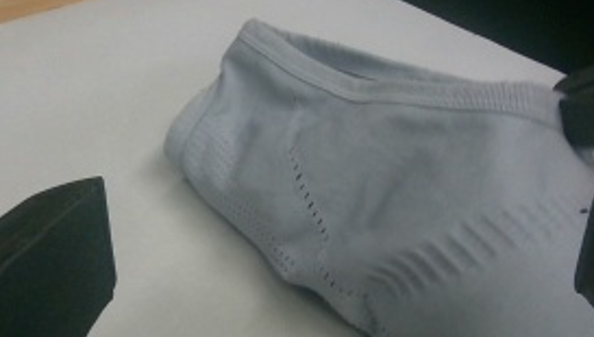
Which is closer to where the photo was taken from, pixel <290, 44> or pixel <225, 35>? -> pixel <290, 44>
Is the distance from the camera to pixel <166, 214> smaller than the distance from the camera to pixel <497, 277>? -> no
Measure pixel <290, 44> to pixel <347, 248>, straight line. (in mm) Leave out the unit. -> 109
What's the depth of pixel <571, 244> in this frame, in mm? Leave out the unit. -> 172
Please report the distance between the lens and pixel <347, 248>. (in mm) Leave out the unit. -> 199
What's the range from the camera to pixel <153, 159>, in mm? Leave out the unit. -> 276
